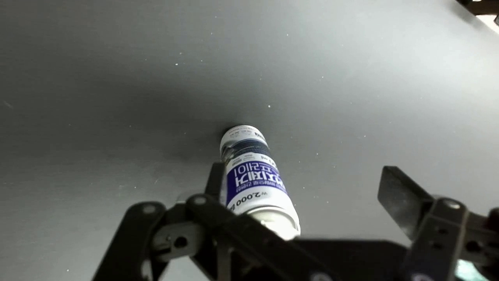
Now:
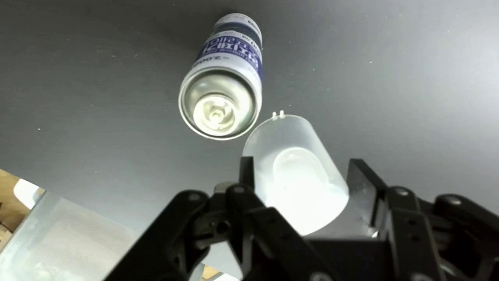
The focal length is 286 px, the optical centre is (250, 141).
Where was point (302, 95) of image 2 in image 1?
[313, 176]
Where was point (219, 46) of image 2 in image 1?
[250, 177]
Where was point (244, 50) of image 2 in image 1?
[271, 176]
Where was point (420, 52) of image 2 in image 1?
[404, 118]
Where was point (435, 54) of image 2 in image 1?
[416, 116]
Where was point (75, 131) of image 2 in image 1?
hidden
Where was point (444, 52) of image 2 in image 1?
[423, 114]
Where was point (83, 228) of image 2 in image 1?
out of view
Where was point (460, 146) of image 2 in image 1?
[462, 183]
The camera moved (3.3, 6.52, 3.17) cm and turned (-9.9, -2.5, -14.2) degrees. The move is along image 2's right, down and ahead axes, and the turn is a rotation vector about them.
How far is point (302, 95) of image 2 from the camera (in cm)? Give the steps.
In image 1: (313, 176)
Lens distortion: small
Corrected for the turn = (313, 176) rotated by (9.9, 2.5, 14.2) degrees = (321, 143)
Disparity in y = 143 − 95 = 48 px
Pixels from centre = 143 − 141 = 2 px
Depth = (focal length × move down − pixels from centre × move ahead) / disparity = (286 × 6.52 − 2 × 3.17) / 48 = (1864.72 − 6.34) / 48 = 1858.38 / 48 = 38.7 cm
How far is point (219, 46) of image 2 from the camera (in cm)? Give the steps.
In image 1: (250, 177)
Lens distortion: small
Corrected for the turn = (250, 177) rotated by (9.9, 2.5, 14.2) degrees = (260, 128)
Disparity in y = 128 − 46 = 82 px
Pixels from centre = 128 − 141 = -13 px
Depth = (focal length × move down − pixels from centre × move ahead) / disparity = (286 × 6.52 − (-13) × 3.17) / 82 = (1864.72 − (-41.21)) / 82 = 1905.93 / 82 = 23.2 cm
